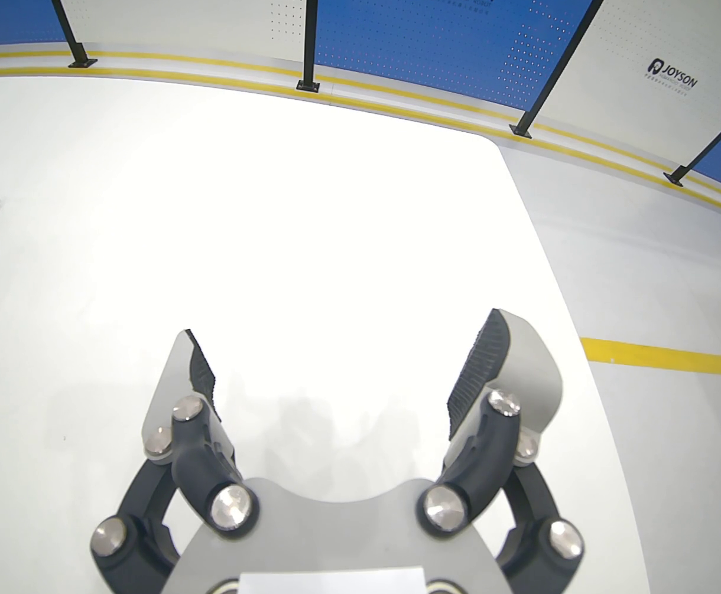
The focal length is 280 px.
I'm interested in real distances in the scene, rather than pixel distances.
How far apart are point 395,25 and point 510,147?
1051 millimetres

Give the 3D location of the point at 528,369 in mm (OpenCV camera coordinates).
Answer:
(47, 21, 82)

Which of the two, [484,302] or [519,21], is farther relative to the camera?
[519,21]

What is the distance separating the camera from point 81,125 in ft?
0.982

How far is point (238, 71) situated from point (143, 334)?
174.1 cm

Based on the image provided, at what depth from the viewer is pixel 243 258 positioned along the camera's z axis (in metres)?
0.243

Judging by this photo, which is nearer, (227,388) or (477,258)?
(227,388)

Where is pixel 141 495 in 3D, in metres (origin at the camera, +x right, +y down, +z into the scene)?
(-0.057, 0.052, 0.070)

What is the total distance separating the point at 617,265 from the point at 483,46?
136.2 cm

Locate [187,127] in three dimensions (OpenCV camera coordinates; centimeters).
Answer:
(-20.8, -20.2, 32.8)

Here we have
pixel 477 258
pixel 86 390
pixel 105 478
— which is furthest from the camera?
pixel 477 258

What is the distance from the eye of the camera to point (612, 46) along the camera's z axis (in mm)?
1494

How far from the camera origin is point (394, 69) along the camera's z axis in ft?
4.915

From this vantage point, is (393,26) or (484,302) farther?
(393,26)

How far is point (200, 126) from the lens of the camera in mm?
335

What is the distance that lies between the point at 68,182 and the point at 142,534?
13.54 inches

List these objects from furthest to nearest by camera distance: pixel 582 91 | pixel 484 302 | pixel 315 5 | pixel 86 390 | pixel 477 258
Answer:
pixel 582 91 > pixel 315 5 > pixel 477 258 > pixel 484 302 > pixel 86 390

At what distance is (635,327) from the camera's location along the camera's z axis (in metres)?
1.252

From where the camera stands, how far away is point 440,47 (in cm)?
145.1

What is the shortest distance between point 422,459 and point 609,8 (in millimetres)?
2403

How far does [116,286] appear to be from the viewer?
0.683ft

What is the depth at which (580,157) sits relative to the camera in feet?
6.490

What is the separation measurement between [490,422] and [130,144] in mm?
414
